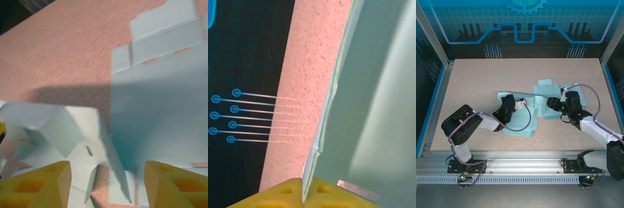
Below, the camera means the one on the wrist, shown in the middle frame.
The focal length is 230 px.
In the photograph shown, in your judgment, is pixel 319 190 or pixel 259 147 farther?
pixel 259 147

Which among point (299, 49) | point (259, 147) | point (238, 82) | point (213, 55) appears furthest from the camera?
point (259, 147)

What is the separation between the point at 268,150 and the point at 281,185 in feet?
1.50

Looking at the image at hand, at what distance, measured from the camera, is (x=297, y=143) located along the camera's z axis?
35.7 centimetres

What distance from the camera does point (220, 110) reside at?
18.51 inches

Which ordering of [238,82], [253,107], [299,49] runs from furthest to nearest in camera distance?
[253,107]
[238,82]
[299,49]

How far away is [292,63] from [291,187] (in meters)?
0.35

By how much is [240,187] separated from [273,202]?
1.792 ft

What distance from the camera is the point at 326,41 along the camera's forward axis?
0.30m

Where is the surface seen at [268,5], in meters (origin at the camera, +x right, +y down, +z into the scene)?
(-0.082, -0.184, 0.426)

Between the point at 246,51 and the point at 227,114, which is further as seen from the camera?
the point at 227,114

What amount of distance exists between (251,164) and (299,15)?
0.35m

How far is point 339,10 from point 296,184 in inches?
9.42

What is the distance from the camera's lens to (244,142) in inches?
20.29

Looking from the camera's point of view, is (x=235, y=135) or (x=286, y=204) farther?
(x=235, y=135)

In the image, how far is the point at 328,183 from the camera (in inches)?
3.35

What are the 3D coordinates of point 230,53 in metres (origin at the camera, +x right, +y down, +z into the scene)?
(-0.157, -0.098, 0.436)

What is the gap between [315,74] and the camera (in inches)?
12.57

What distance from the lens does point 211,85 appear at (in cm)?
44.6

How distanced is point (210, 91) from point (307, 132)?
241mm

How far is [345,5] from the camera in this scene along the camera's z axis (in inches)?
10.34

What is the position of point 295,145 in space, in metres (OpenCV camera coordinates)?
(-0.028, 0.067, 0.367)

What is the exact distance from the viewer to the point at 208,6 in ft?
1.29
